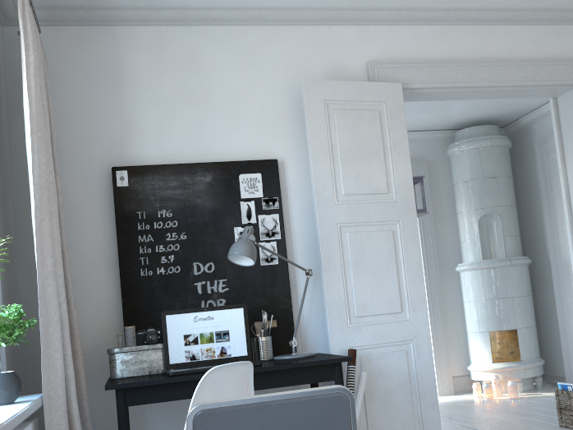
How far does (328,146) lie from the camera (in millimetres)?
4290

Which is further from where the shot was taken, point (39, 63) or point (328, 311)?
point (328, 311)

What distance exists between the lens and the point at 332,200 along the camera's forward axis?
4.24 metres

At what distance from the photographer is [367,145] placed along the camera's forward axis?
173 inches

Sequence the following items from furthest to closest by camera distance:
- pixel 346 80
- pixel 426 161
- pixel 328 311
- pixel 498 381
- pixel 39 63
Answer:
pixel 426 161 > pixel 498 381 > pixel 346 80 > pixel 328 311 > pixel 39 63

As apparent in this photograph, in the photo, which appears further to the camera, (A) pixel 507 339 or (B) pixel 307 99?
(A) pixel 507 339

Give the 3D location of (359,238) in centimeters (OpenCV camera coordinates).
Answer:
(43, 14, 426)

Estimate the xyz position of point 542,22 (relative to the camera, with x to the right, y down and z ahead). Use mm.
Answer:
(1713, -1285, 4888)

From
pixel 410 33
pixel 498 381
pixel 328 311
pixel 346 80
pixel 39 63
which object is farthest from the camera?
pixel 498 381

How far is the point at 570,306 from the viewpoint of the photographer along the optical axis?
7038mm

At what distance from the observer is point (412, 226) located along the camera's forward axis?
14.5ft

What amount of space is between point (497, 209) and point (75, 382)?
4.97 meters

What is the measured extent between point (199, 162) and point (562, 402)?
309cm

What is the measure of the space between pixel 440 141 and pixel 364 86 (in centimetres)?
372

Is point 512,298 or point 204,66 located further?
point 512,298

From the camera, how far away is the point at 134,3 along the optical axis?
13.8 ft

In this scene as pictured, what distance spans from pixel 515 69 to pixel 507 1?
43 cm

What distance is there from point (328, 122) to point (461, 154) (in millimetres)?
3581

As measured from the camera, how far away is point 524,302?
720cm

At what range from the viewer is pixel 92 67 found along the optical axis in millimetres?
4239

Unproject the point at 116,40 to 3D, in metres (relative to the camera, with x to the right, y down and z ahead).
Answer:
(-0.98, -1.00, 4.29)

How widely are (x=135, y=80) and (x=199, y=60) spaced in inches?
15.6

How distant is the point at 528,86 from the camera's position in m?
4.82
